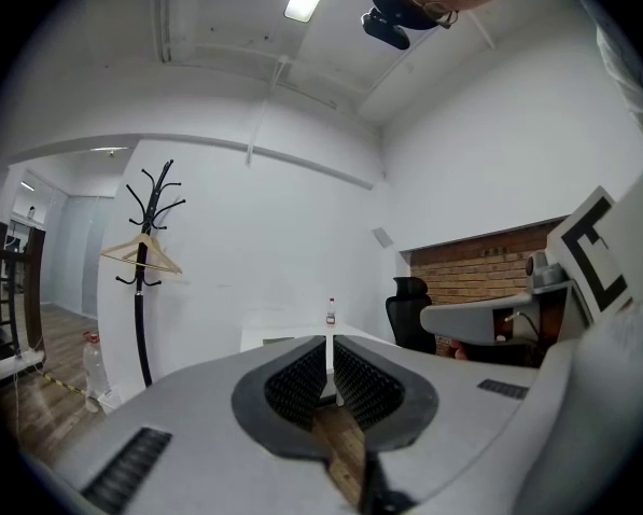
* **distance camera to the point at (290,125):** 4.3 ft.
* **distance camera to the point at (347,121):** 5.4 ft.
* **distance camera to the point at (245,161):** 3.8 ft.
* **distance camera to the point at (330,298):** 4.0 ft.
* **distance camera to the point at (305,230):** 4.3 ft.
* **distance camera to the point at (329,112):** 5.1 ft.
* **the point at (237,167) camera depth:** 3.7 ft.
